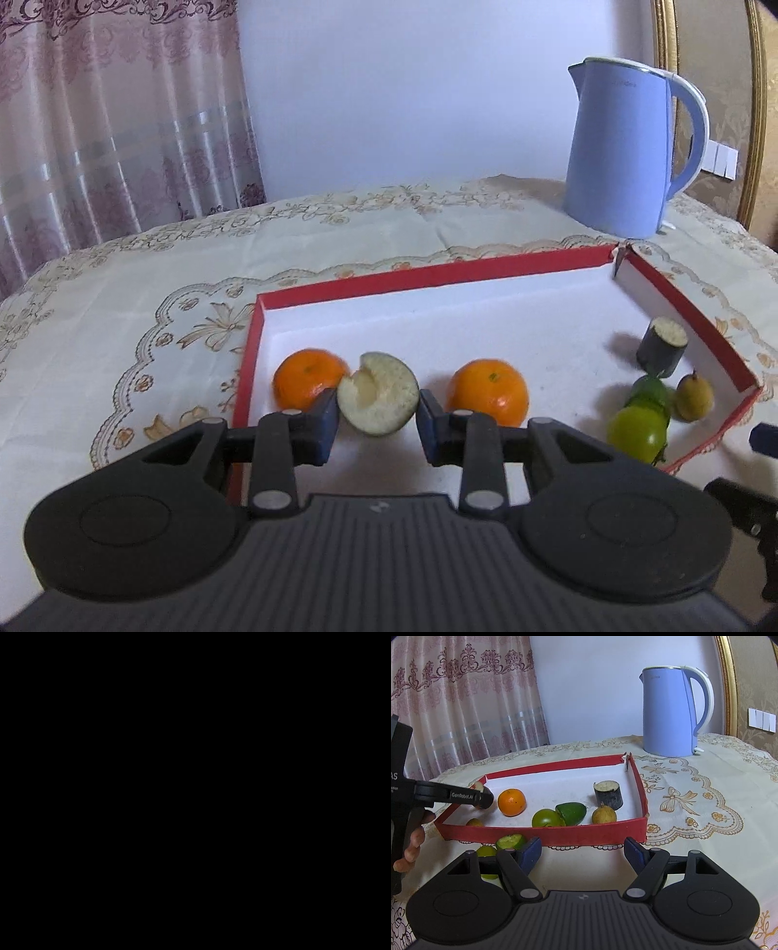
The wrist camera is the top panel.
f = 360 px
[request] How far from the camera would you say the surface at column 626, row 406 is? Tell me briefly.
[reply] Roughly 15.8 centimeters.
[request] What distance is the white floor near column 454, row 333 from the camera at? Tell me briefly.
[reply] It's 24.6 centimeters away.
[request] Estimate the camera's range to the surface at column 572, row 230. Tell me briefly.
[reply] Estimated at 39.3 centimeters.
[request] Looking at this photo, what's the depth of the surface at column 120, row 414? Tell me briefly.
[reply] Estimated at 19.8 centimeters.
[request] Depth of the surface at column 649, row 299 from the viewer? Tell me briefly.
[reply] Approximately 24.5 centimeters.
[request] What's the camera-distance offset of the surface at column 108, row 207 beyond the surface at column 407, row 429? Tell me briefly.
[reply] Roughly 49.0 centimeters farther from the camera.
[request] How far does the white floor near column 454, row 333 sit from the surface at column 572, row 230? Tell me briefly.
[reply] My estimate is 26.2 centimeters.
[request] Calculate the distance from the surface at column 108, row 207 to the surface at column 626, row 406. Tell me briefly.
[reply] About 99.5 centimeters.
